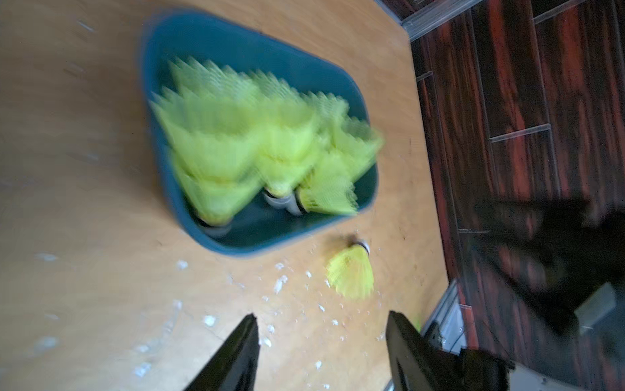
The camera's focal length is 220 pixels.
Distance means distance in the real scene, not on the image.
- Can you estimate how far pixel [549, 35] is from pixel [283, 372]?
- about 82.1 centimetres
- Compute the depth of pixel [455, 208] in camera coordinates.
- about 67.1 centimetres
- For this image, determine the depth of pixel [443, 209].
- about 69.2 centimetres
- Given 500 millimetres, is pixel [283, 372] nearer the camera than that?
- yep
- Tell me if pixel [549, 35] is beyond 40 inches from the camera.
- nope
